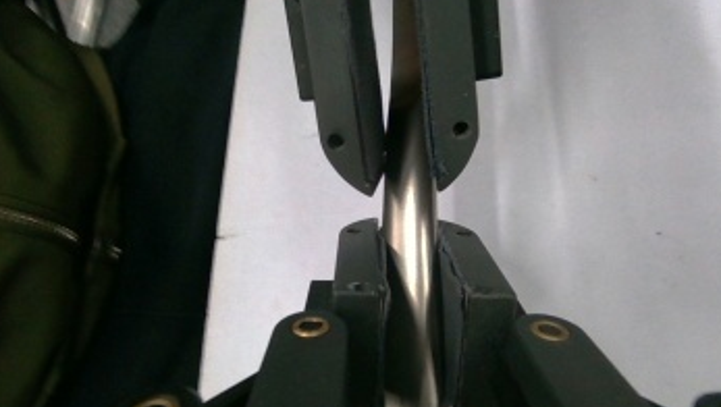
The range from the camera to point column 568, row 79 is 5.6 inches.
With point column 63, row 181 set to zero depth, point column 142, row 133 sits at 2.0 inches.
From the look of it, point column 618, row 387 is 2.0 inches from the camera.
Measured from the camera, point column 175, row 376 is 9.1 inches away.
Of point column 239, row 366 and point column 115, row 200, the shallower in depth is point column 239, row 366.
A string stretched from point column 175, row 376 to point column 568, row 79 would measure 8.8 inches.
